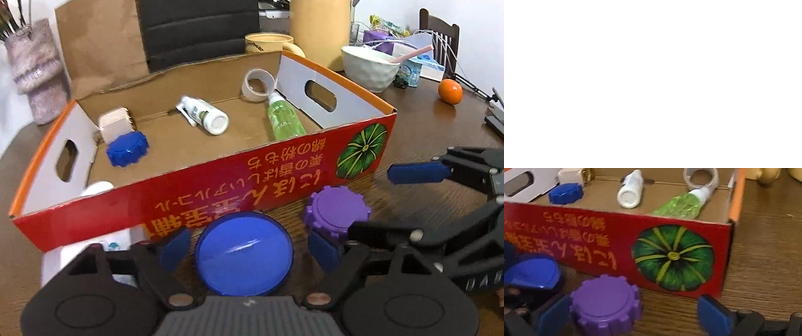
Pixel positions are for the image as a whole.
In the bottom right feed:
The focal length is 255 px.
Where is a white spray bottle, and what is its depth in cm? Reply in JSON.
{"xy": [630, 190], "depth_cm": 31.5}
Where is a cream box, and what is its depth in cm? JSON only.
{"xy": [573, 174], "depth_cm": 39.8}
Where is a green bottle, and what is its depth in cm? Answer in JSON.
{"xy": [682, 204], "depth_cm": 27.3}
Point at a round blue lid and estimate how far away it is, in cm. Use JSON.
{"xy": [527, 273], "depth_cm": 21.4}
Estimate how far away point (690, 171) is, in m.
0.342
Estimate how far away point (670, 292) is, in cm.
19.5
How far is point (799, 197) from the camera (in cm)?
31.9
